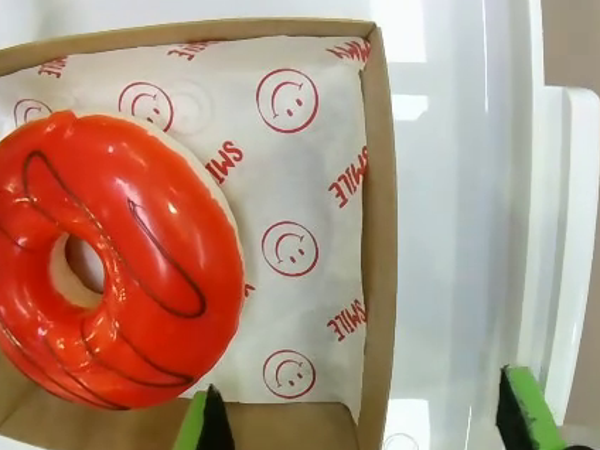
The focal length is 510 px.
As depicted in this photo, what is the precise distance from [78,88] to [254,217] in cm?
6.9

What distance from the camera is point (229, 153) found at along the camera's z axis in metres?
0.146

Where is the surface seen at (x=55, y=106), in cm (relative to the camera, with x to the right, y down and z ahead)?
(-7.9, -3.8, 15.0)

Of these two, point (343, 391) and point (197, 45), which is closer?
point (197, 45)

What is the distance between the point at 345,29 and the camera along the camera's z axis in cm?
12.6

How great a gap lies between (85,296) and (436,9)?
0.130 m

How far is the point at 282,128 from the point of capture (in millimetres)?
143

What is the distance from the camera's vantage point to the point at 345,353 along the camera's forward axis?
156 mm

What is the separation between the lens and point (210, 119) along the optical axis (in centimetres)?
14.5

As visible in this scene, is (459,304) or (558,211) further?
(459,304)

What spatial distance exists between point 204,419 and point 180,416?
0.045 m

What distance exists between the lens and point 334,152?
5.61 inches

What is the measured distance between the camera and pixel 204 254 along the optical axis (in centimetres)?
12.5

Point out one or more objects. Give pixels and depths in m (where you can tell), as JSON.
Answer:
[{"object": "cardboard tray", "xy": [378, 251], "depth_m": 0.137}, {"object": "white paper liner", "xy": [289, 195], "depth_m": 0.147}, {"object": "red donut", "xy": [98, 259]}, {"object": "carton", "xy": [378, 221], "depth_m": 0.136}]

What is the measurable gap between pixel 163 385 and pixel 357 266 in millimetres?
65

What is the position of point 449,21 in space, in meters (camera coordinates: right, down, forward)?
(0.040, -0.056, 0.129)

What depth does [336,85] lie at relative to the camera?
0.450 ft
